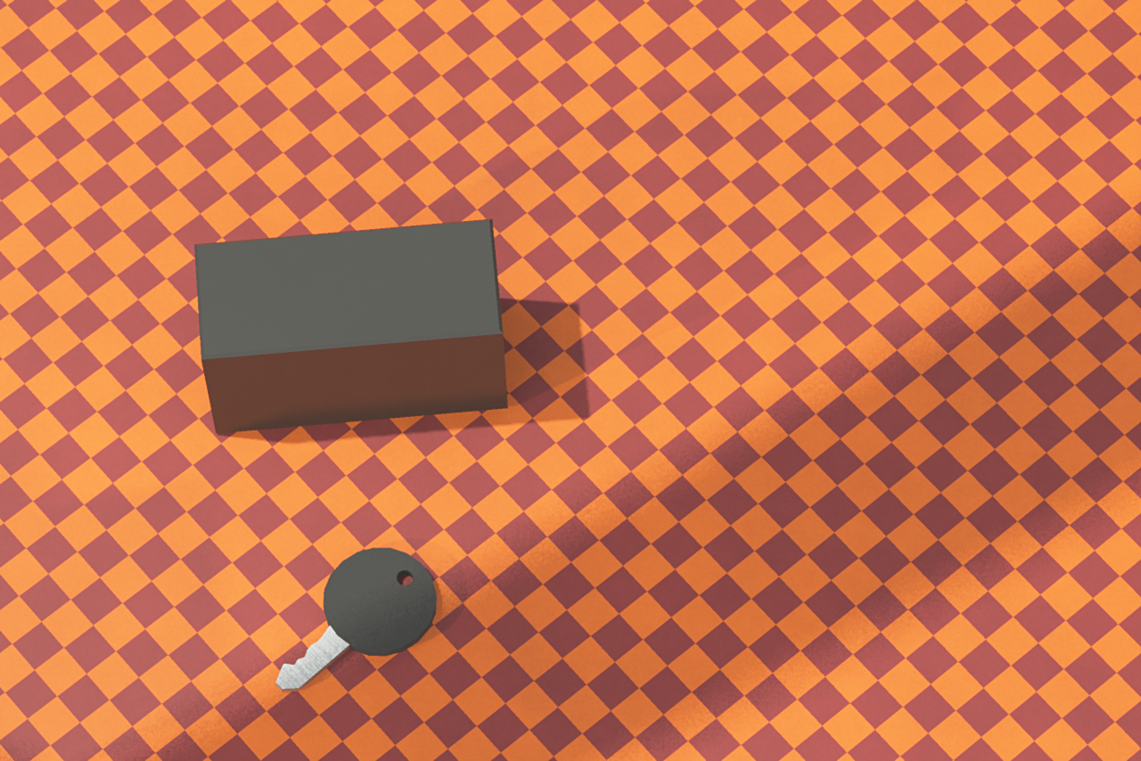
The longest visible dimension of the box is 7.1 centimeters.
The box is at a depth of 109.3 centimeters.
